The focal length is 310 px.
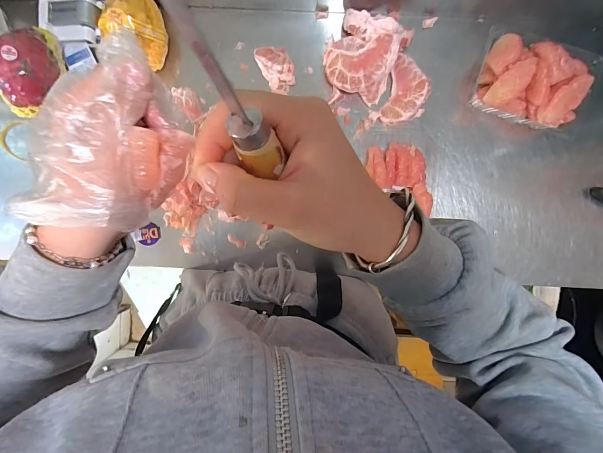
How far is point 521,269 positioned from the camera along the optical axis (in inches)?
20.35

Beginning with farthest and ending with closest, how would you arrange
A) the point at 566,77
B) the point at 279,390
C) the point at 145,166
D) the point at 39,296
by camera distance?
the point at 566,77, the point at 39,296, the point at 145,166, the point at 279,390

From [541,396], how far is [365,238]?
180mm

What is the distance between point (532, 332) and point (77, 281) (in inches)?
13.32

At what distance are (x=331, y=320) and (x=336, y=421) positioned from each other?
0.20 meters

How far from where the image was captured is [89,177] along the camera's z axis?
165mm

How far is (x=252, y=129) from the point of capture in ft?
0.45

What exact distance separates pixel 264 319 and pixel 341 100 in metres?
0.38

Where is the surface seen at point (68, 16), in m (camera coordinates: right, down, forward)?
(-0.348, -0.313, 0.470)

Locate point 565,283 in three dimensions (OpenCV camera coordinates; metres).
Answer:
(0.443, 0.096, 0.524)

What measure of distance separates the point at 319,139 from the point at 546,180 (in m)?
0.54

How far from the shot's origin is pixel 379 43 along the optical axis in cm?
45.5

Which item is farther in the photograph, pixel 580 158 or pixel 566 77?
pixel 580 158

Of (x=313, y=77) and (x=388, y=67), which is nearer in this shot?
(x=388, y=67)

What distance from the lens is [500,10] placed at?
52.2 centimetres

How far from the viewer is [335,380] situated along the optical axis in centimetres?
15.9

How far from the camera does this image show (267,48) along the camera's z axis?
496 mm

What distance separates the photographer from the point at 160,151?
6.85 inches

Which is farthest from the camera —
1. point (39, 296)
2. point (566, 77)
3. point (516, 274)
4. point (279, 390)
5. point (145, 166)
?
point (516, 274)

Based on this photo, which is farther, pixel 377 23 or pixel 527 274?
pixel 527 274

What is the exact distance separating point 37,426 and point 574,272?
69.6cm

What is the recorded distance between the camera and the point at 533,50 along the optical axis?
1.527 ft

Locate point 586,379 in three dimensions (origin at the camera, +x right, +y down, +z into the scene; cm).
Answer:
(23.0, 12.3, 24.9)
